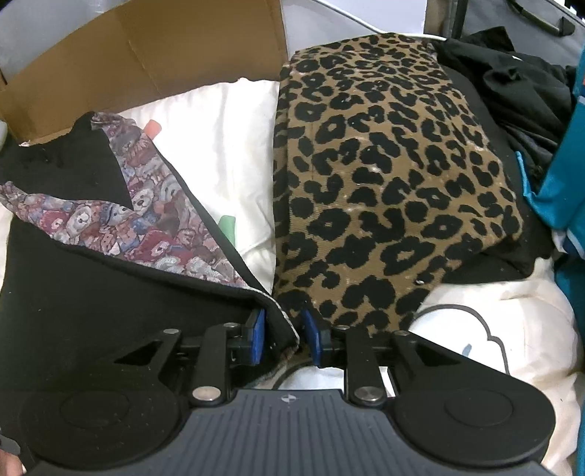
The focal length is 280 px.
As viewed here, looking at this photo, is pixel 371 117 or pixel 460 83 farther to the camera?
pixel 460 83

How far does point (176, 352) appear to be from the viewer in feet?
0.250

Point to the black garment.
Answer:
(89, 294)

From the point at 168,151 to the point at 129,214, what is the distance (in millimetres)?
112

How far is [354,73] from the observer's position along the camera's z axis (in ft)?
0.742

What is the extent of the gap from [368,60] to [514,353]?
0.319 metres

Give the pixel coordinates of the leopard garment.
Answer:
[385, 175]

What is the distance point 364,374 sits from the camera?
6.3 cm

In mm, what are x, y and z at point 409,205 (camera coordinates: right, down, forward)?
(79, -23, 175)

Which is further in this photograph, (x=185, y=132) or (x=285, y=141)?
(x=185, y=132)

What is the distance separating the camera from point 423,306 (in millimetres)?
174

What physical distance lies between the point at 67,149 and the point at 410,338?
50.0cm

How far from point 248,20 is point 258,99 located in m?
0.122

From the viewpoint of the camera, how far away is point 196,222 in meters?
0.224

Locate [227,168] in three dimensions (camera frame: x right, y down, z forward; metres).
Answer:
(-0.065, -0.071, 0.269)

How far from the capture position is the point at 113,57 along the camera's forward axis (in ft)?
1.074

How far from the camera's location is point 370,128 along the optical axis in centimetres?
19.0

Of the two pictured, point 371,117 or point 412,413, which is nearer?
point 412,413

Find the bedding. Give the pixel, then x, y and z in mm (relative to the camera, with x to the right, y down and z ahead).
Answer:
[226, 145], at (-71, -100, 283)

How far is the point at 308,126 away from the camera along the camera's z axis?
7.75 inches
